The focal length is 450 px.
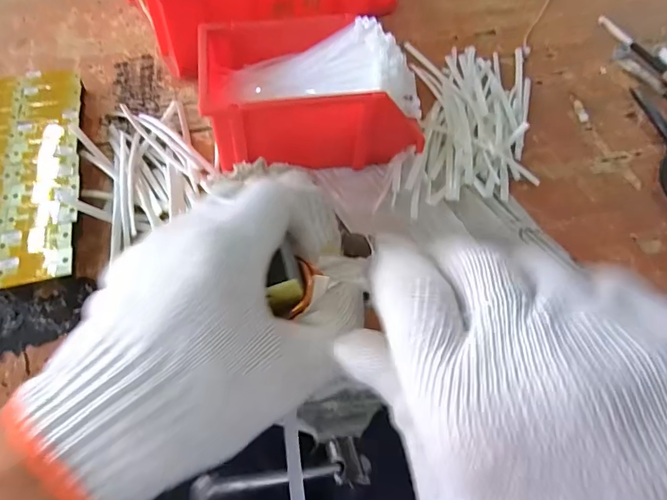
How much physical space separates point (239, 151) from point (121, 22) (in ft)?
1.374

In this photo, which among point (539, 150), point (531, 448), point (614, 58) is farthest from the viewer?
point (614, 58)

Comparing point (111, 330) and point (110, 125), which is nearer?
point (111, 330)

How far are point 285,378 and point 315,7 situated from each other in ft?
2.094

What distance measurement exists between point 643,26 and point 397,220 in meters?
0.651

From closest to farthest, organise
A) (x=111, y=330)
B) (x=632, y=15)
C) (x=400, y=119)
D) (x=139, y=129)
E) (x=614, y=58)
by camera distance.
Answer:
(x=111, y=330) → (x=400, y=119) → (x=139, y=129) → (x=614, y=58) → (x=632, y=15)

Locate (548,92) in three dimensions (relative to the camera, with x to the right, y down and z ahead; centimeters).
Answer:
(30.8, -22.8, 67.2)

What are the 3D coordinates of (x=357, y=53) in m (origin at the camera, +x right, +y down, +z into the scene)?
(0.027, -0.229, 0.517)

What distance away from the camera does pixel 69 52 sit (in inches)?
25.26

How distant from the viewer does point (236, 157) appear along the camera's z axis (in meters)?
0.481

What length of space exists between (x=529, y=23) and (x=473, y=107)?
28.2 centimetres

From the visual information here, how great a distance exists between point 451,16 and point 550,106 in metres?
0.253

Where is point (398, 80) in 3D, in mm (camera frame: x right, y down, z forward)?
(72, -192, 508)

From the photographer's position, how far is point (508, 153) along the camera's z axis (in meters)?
0.589

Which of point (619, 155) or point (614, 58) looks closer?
point (619, 155)

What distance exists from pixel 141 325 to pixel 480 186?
47.2 centimetres

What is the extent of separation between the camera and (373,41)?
1.688ft

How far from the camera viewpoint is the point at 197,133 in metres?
0.576

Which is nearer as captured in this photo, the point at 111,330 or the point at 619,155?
the point at 111,330

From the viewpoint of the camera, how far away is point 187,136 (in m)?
0.566

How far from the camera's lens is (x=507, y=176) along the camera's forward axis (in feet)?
1.865

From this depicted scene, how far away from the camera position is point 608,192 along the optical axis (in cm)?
57.6

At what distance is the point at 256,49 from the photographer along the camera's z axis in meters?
0.542
